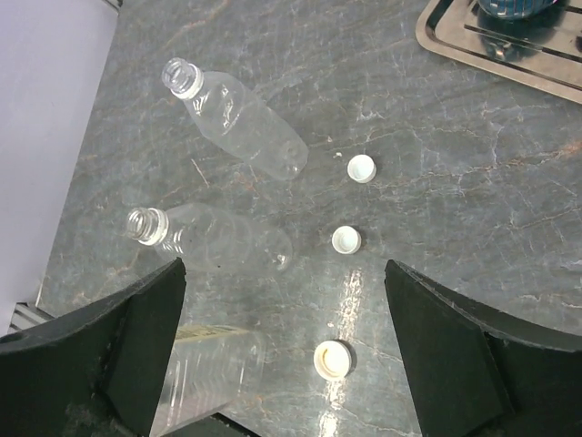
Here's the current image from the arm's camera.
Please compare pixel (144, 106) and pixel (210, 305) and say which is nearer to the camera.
pixel (210, 305)
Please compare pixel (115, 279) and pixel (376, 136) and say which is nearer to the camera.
pixel (376, 136)
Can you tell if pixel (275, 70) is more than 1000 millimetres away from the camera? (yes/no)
no
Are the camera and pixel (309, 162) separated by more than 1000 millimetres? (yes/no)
no
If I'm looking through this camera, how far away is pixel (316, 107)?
472 millimetres
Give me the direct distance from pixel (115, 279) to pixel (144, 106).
321 millimetres
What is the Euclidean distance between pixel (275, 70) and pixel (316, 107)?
103 millimetres
